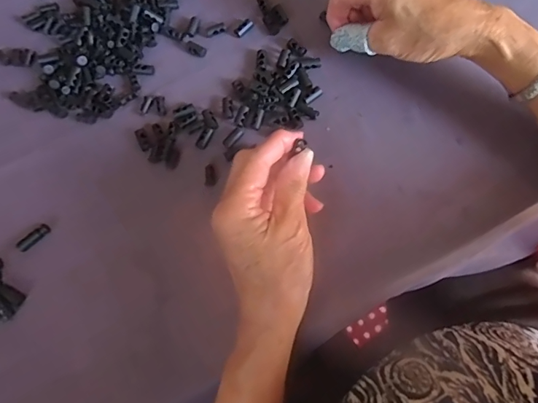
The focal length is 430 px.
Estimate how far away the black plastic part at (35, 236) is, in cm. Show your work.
Edges: (18, 250), (49, 225)
Actual size: about 3.1 cm
Size in pixels = sqrt((49 - 18)^2 + (250 - 225)^2) = 40 px
Depth = focal length * actual size / size in pixels = 430 * 3.1 / 40 = 33.3 cm
